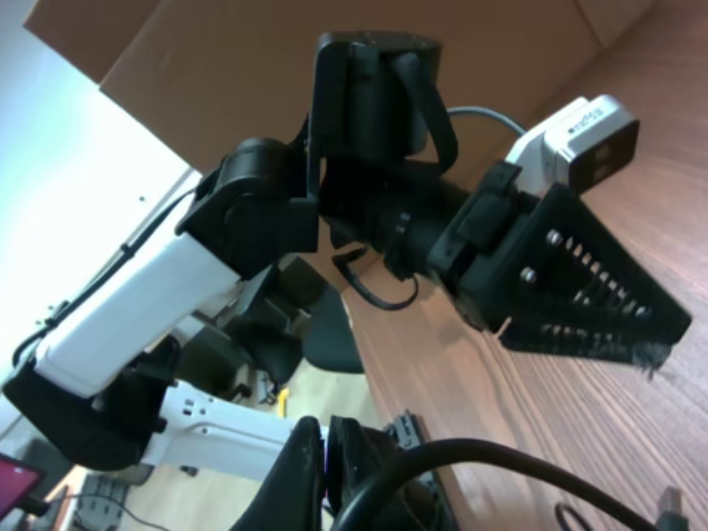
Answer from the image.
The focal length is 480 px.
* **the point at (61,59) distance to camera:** 2.035 meters.
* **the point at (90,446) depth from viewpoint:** 0.365 meters.
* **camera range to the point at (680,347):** 0.493 meters.
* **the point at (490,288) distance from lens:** 0.217 meters.
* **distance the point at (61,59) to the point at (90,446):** 2.255 meters.
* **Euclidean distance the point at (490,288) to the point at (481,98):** 0.771 meters.
